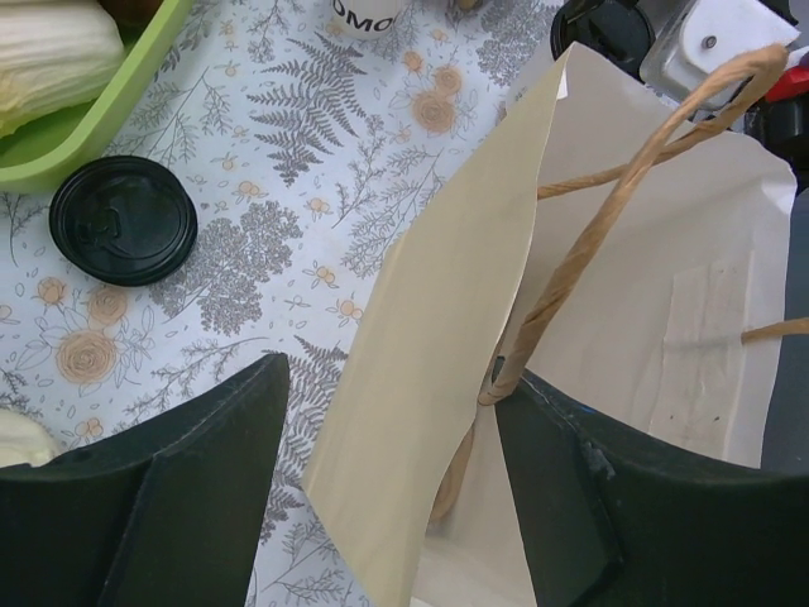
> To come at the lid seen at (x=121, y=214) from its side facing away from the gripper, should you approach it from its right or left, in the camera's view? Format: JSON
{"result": "left"}
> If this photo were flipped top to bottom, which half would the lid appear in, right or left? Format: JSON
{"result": "left"}
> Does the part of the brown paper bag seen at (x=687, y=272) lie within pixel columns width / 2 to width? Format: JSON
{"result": "yes"}
